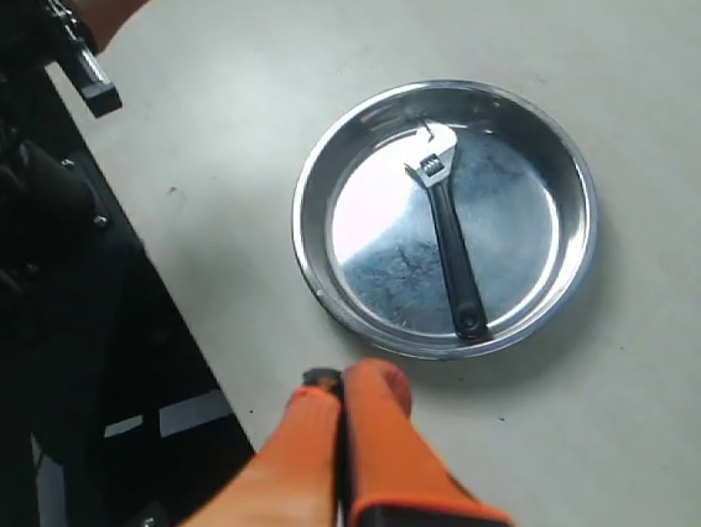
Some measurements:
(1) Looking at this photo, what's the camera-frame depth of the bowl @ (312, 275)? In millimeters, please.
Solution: 483 mm
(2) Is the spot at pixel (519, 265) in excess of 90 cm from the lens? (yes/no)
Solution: No
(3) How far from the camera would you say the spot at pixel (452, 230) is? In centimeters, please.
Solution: 49.2 cm
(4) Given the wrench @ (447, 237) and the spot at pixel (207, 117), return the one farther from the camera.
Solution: The spot at pixel (207, 117)
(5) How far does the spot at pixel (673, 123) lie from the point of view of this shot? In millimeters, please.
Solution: 511 mm
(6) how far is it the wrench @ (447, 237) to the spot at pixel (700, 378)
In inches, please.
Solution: 8.1 in
